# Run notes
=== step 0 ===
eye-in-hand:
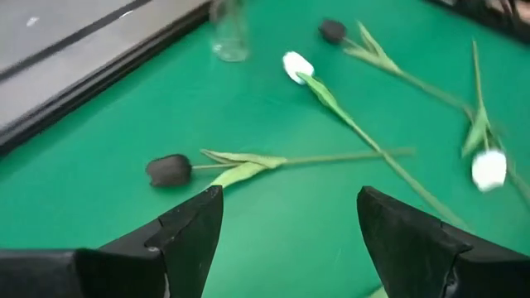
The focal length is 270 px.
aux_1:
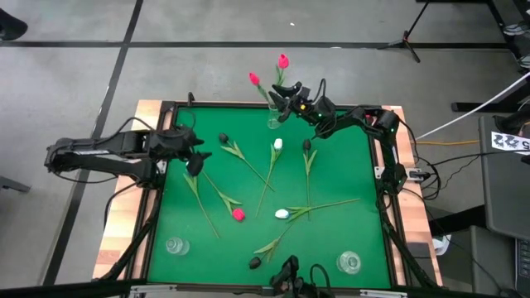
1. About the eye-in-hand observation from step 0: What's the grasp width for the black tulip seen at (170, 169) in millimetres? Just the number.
47
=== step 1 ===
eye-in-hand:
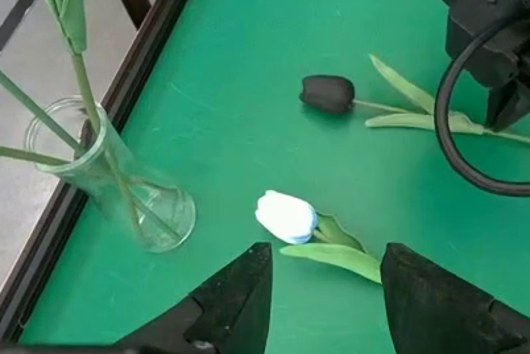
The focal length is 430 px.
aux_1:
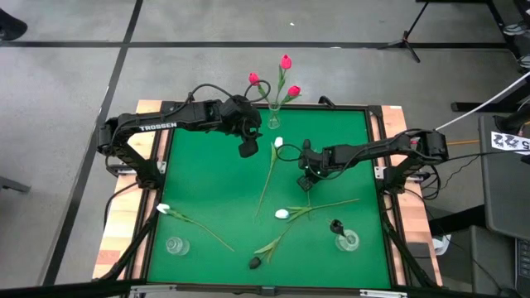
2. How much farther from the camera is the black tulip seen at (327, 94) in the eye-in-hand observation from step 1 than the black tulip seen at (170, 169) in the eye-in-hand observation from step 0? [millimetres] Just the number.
82
